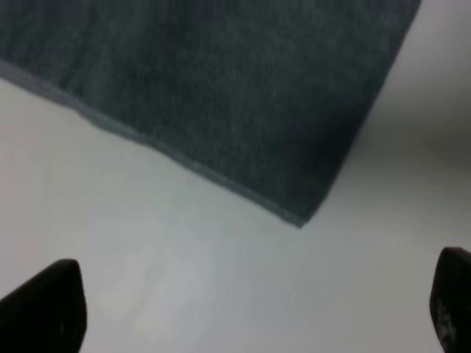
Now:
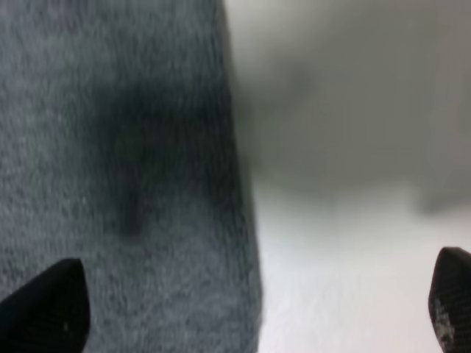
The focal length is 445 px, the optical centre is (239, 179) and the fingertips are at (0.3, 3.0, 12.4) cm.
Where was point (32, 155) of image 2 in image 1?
[267, 56]
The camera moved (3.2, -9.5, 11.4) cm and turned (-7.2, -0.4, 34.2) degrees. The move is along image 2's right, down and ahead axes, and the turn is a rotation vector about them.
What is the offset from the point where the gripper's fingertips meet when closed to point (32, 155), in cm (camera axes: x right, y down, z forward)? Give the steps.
Same point in image 1: (267, 56)
Lens distortion: small
Without the rotation = (267, 56) rotated by (7.2, 0.4, -34.2) degrees = (177, 2)
Parallax in y = 2 − 155 = -153 px
Pixels from centre = 2 − 179 = -177 px
Depth = (focal length × move down − pixels from centre × move ahead) ÷ parallax = (445 × (-9.5) − (-177) × 11.4) ÷ (-153) = (-4227.5 − (-2017.8)) ÷ (-153) = -2209.7 ÷ (-153) = 14.4 cm
Right of the camera = (x − centre x) × depth ÷ focal length = (32 − 239) × 14.4 ÷ 445 = -6.7 cm
Down from the camera = (y − centre y) × depth ÷ focal length = (155 − 179) × 14.4 ÷ 445 = -0.8 cm
Offset = (right, down, depth) − fingertips = (-6.7, -0.8, 14.4) − (0.3, 3.0, 12.4) = (-7.0, -3.8, 2.0) cm
Between the fingers? no
